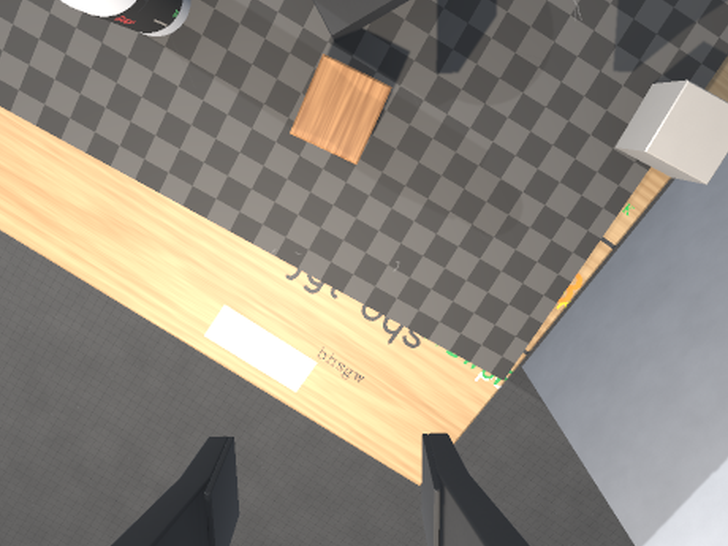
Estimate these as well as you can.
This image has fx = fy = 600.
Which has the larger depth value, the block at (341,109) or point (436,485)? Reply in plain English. The block at (341,109) is further away.
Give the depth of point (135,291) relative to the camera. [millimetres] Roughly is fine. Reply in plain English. Around 381 mm.
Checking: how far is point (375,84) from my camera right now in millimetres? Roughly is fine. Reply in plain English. The depth is 312 mm.
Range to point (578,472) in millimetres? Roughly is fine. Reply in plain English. It's about 1110 mm away.
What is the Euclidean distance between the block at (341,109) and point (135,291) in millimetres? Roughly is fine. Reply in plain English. 178 mm
